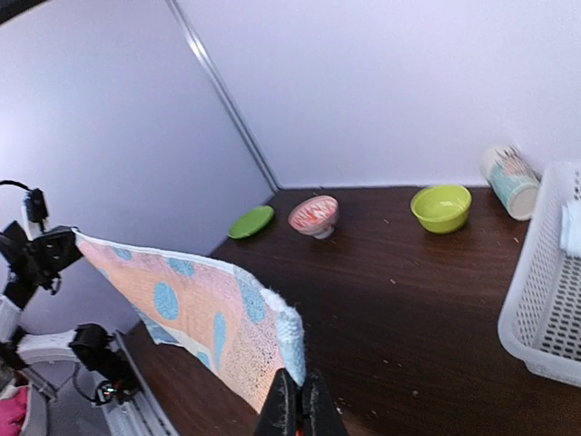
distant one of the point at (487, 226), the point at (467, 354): the point at (487, 226)
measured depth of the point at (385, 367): 14.4 inches
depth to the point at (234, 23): 29.5 inches
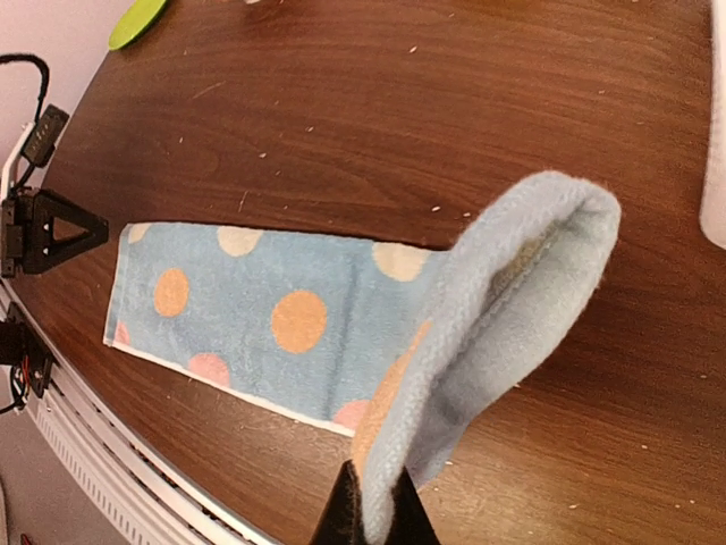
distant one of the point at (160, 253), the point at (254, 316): the point at (160, 253)
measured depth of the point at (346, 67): 12.2 inches
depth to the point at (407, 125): 10.9 inches
